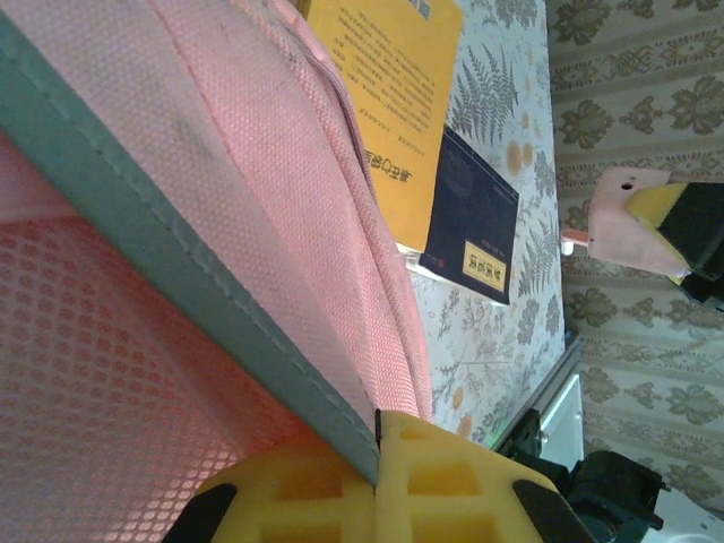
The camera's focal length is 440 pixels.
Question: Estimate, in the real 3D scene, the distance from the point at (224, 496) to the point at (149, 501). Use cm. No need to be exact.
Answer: 4 centimeters.

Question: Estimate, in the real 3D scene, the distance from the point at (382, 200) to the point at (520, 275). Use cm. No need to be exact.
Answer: 29 centimeters.

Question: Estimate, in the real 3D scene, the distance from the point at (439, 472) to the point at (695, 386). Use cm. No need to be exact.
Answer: 75 centimeters.

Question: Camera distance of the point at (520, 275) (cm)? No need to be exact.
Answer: 53 centimeters.

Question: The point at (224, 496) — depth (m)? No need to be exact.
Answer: 0.06 meters.

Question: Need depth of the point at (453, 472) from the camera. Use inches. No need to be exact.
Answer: 3 inches.

